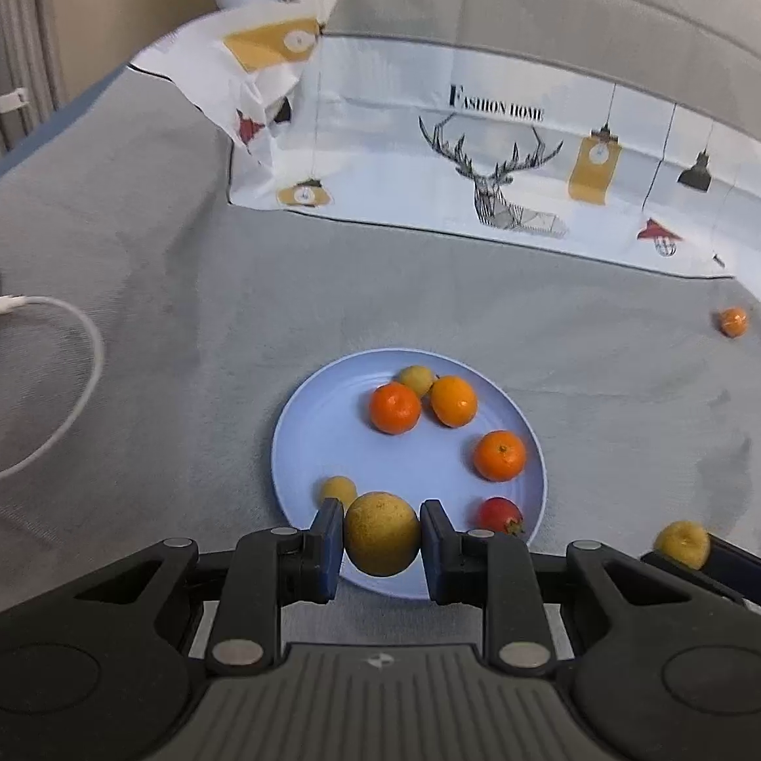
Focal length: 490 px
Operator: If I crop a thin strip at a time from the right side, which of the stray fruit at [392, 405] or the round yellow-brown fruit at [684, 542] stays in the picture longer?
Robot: the stray fruit
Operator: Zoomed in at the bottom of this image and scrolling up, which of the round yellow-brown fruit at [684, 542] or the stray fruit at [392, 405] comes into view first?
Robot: the round yellow-brown fruit
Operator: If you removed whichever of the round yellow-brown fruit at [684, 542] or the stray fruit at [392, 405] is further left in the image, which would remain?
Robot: the round yellow-brown fruit
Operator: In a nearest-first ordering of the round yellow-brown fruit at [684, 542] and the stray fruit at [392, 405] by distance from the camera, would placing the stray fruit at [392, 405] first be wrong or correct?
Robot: wrong
